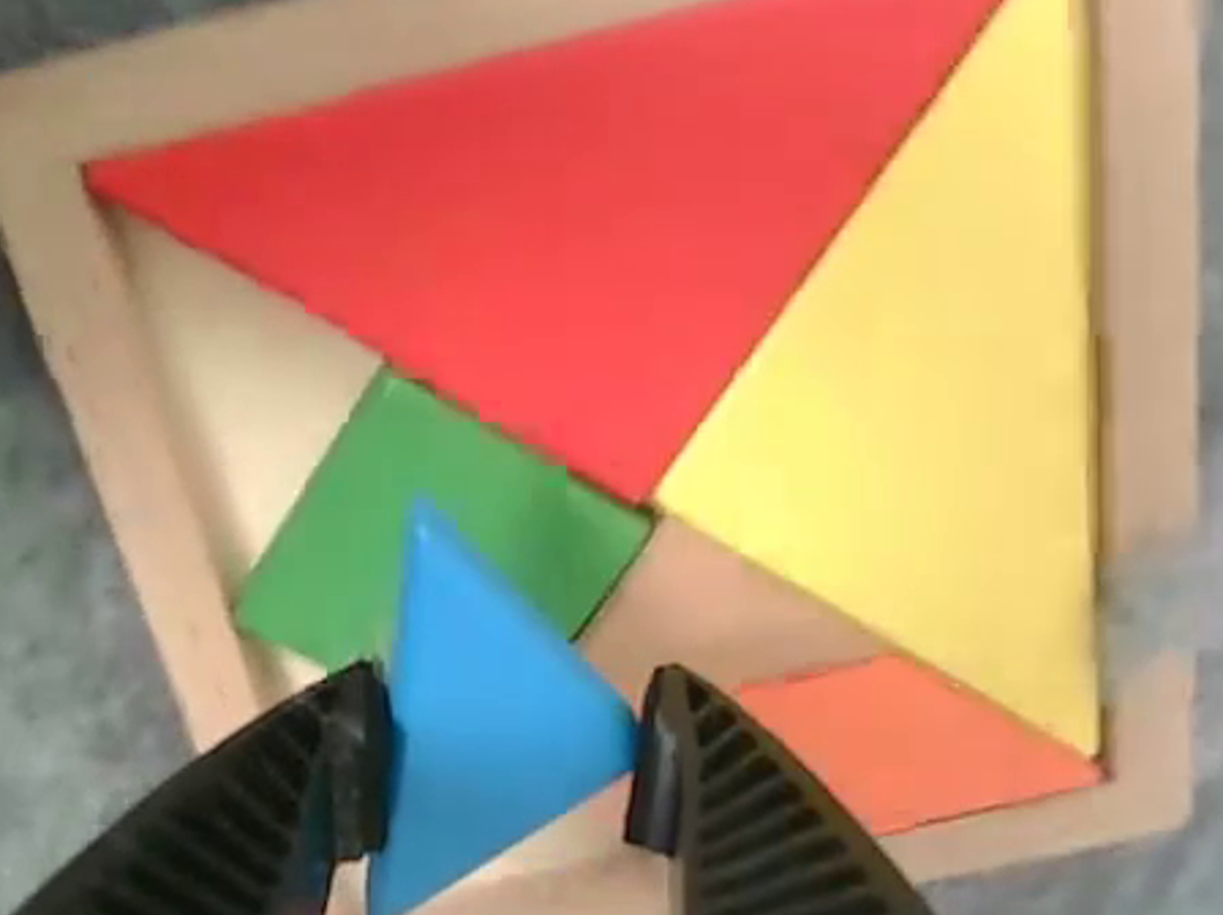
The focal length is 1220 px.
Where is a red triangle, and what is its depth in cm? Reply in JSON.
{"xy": [567, 230], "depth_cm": 12.4}
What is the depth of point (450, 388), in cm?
12.9
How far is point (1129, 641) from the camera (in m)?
0.14
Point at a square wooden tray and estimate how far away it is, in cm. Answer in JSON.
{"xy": [102, 279], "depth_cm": 12.4}
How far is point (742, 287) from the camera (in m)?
0.13
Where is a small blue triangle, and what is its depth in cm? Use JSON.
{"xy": [513, 728], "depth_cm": 11.5}
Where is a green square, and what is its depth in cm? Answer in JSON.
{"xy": [320, 597], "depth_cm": 13.8}
